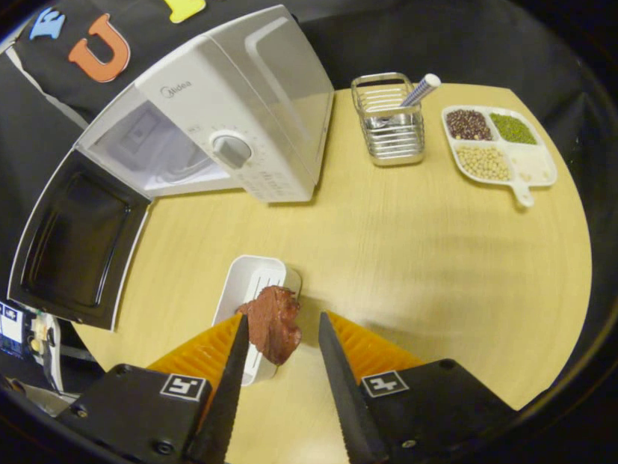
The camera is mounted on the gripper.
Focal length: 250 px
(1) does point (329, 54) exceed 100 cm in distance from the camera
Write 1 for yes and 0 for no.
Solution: 0
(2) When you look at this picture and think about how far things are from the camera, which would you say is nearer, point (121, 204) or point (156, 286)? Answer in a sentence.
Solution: Point (156, 286) is closest.
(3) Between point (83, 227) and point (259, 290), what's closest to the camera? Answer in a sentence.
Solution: I'd say point (259, 290).
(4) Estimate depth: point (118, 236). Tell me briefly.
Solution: 37.7 cm from the camera.
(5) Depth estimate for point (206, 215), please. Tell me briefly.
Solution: Approximately 36.9 cm.
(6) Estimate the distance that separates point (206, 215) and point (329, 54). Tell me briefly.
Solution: Somewhere around 49.9 cm.
